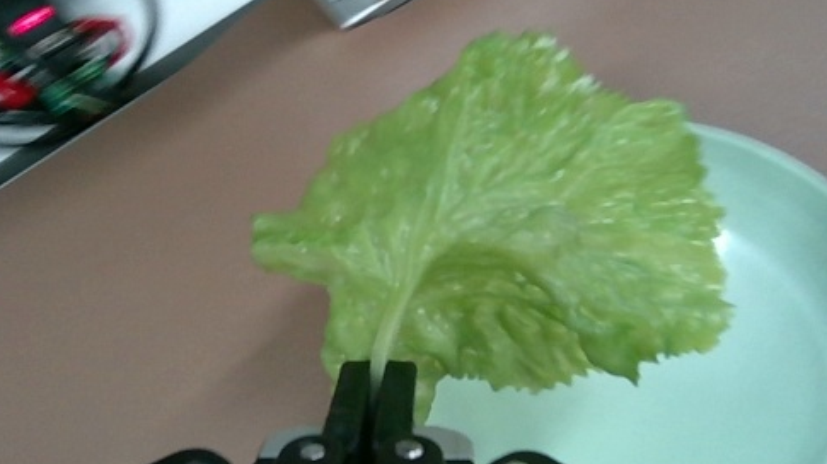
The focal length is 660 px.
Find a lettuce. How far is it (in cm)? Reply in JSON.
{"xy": [512, 229], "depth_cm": 17.2}
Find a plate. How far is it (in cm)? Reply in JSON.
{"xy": [793, 446], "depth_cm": 24.6}
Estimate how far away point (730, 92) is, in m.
0.315
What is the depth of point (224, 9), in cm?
35.5
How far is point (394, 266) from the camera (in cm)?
17.0
